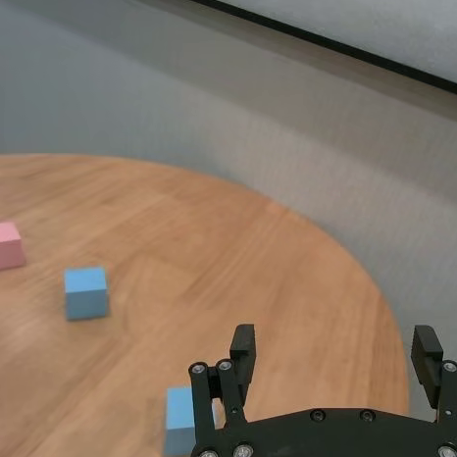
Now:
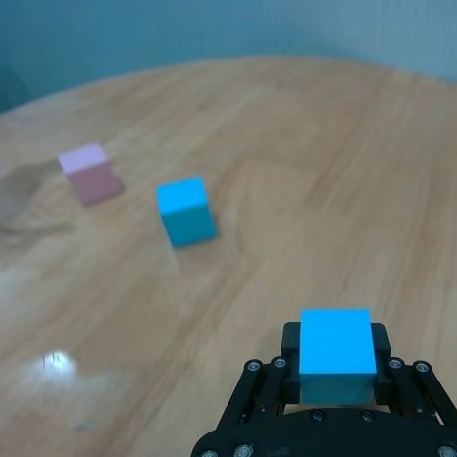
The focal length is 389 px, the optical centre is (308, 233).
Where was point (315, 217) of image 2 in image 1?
[187, 309]
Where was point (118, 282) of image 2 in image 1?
[11, 344]
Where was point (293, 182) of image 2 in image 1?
[175, 280]
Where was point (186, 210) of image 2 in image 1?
[88, 292]
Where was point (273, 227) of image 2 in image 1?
[153, 313]
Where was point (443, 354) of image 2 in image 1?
[259, 415]
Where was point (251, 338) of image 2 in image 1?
[123, 396]
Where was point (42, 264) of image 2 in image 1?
out of view
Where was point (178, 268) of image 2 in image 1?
[69, 337]
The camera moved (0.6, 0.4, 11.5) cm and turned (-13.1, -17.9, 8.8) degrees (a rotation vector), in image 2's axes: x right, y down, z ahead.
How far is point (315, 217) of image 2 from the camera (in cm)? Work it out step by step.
In image 1: (187, 309)
Lens distortion: small
Without the rotation = (187, 309) rotated by (13.1, 17.9, -8.8) degrees = (319, 225)
Disparity in y = 225 - 217 = 8 px, too small to triangulate
Depth by eye: about 27.4 cm
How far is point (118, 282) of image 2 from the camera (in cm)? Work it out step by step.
In image 1: (11, 344)
Lens distortion: too large to triangulate
Depth by eye: about 23.6 cm
